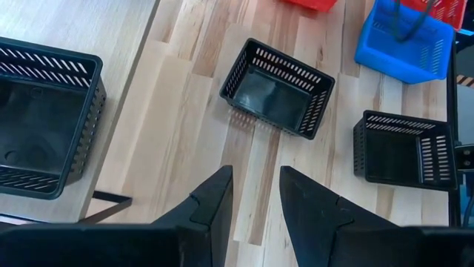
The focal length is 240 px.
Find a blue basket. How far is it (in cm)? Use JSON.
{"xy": [389, 59], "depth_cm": 41.5}
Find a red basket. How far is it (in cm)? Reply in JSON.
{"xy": [441, 12], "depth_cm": 46.4}
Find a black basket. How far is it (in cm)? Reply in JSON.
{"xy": [52, 86], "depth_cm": 23.1}
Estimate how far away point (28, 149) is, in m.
0.213
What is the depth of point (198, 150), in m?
0.386
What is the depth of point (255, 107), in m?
0.413
